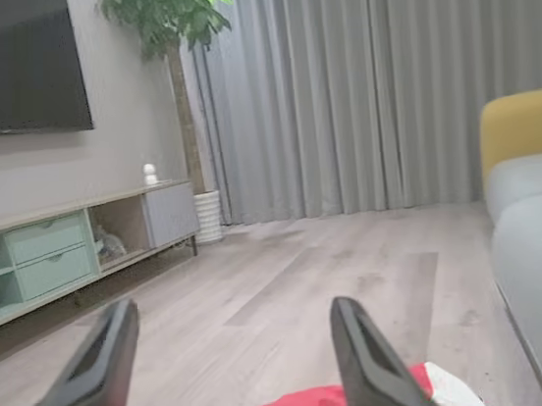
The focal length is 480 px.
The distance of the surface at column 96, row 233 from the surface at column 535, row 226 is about 6.6 ft.
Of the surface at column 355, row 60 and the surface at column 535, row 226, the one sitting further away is the surface at column 355, row 60.
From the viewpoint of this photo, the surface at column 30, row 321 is 6.9 ft away.
